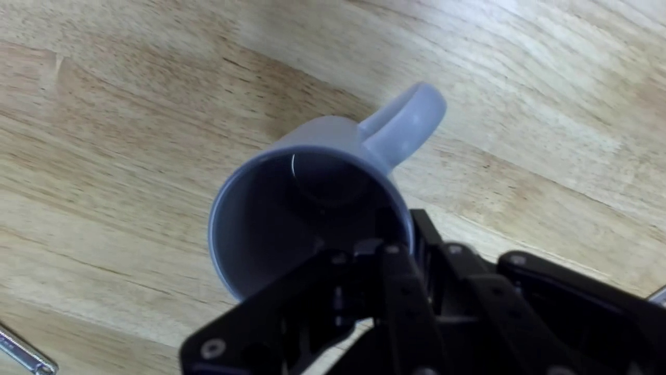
- handle position in the image: x=408, y=125
- viewer distance to point x=590, y=112: 27 centimeters
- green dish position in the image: Green dish not visible
- greater camera distance (point x=510, y=111, point x=215, y=251): Point x=510, y=111
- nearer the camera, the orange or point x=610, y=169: Can't see any orange
